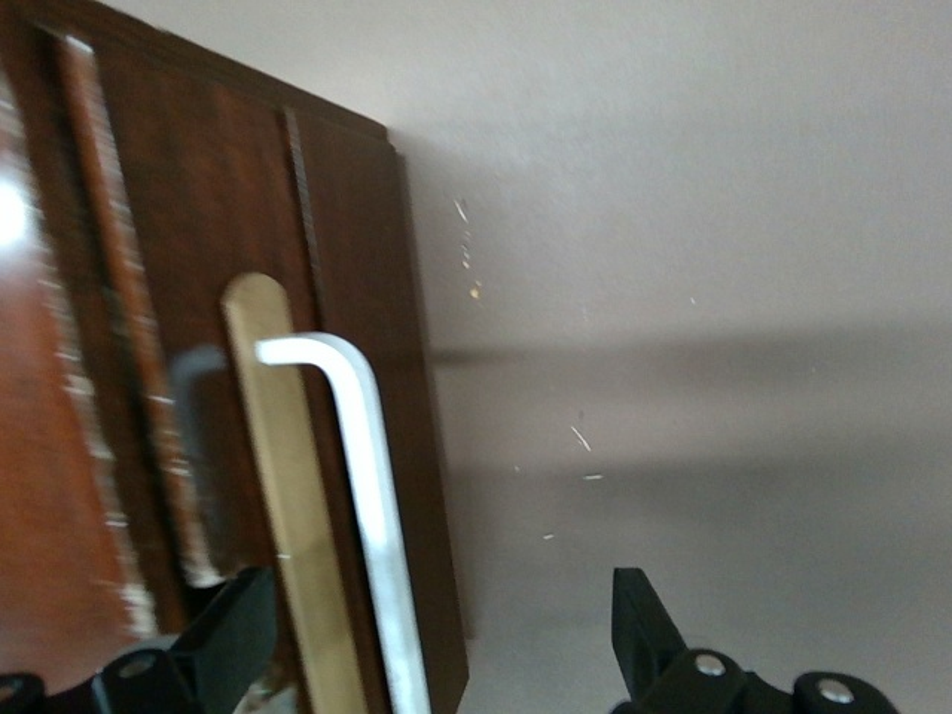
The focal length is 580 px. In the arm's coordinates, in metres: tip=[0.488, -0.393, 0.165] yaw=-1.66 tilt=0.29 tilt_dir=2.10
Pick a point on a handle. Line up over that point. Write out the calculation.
Handle: at (372, 505)
Going straight down, the gripper lands at: (534, 398)
Offset right in the image ≈ -0.026 m
Offset up in the image ≈ 0.015 m (as if seen from straight overhead; perspective puts the point's pixel below the landing spot)
Image right, in the arm's axes = (cos(yaw), sin(yaw)) = (cos(-1.66), sin(-1.66)) = (-0.089, -0.996)
Image up, in the arm's axes = (-sin(yaw), cos(yaw)) = (0.996, -0.089)
Move = offset right × image right + offset up × image up = -0.026 × (-0.089, -0.996) + 0.015 × (0.996, -0.089) = (0.017, 0.025) m
Target = tip + move = (0.488, -0.393) + (0.017, 0.025) = (0.505, -0.368) m
Length of the move = √(0.017² + 0.025²) = 0.030 m
Lined up already (within 0.02 m)? 0.030 ≥ 0.02, so no
